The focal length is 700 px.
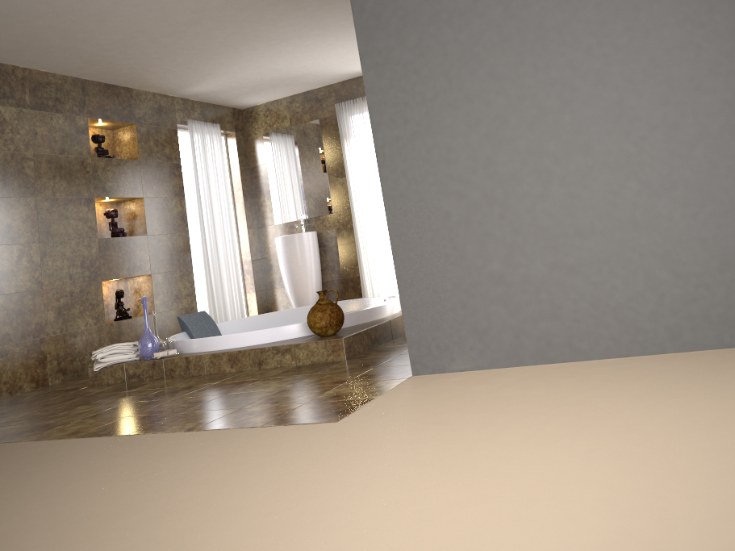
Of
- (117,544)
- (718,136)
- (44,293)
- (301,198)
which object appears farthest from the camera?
(301,198)

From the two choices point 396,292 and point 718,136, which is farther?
point 396,292

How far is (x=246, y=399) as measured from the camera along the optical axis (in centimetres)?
348

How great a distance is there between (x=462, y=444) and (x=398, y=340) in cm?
255

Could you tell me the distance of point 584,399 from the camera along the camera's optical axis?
239 centimetres

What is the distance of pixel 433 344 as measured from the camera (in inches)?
129

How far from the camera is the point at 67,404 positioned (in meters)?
4.37

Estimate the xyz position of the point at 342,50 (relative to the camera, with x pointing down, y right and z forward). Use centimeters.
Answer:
(-211, -24, 638)

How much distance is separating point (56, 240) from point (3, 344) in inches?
35.1

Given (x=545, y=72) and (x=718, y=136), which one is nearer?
(x=718, y=136)

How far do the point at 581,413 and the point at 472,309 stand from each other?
997 millimetres

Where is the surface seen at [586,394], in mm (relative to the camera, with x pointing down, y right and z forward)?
(383, 725, 2450)

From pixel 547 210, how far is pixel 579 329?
0.50 meters

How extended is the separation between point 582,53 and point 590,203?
25.2 inches

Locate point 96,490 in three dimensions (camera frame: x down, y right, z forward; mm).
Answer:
(641, -835, 2362)

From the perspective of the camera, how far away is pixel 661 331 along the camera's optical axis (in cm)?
286

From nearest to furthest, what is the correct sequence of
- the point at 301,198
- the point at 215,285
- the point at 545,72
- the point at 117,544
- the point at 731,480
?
the point at 731,480
the point at 117,544
the point at 545,72
the point at 215,285
the point at 301,198

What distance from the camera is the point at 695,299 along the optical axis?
279 centimetres

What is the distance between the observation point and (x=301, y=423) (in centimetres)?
278

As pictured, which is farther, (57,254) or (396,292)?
(396,292)

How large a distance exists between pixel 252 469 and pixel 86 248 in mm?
4272

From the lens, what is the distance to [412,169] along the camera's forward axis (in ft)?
10.6

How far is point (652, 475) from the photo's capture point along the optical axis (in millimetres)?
1652
